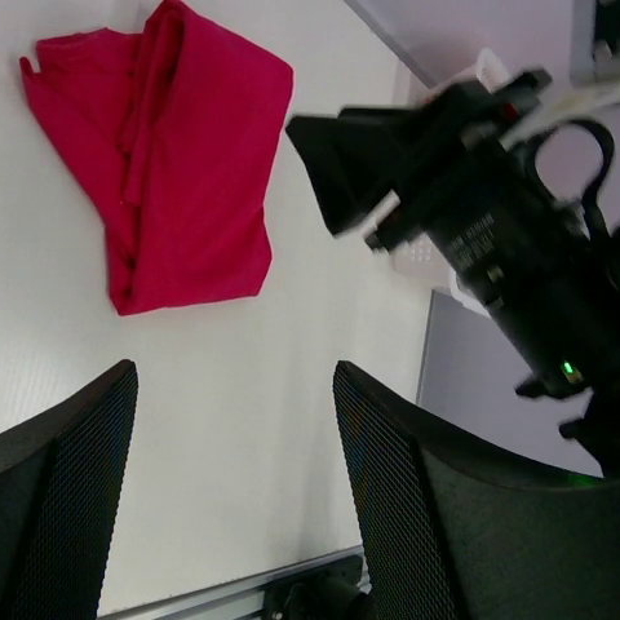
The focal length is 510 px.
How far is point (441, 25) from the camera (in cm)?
67.1
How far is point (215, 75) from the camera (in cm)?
44.7
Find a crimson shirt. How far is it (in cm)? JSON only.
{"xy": [181, 169], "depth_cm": 43.8}
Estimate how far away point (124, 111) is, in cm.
40.9
